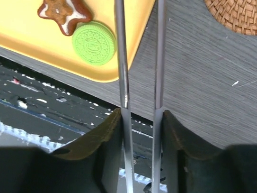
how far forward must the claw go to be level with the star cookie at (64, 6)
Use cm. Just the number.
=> 8.6
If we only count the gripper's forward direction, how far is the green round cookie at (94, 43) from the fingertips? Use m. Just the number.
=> 0.082
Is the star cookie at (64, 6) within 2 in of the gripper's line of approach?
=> No.
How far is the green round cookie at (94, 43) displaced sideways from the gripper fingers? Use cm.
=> 4.7 to the left
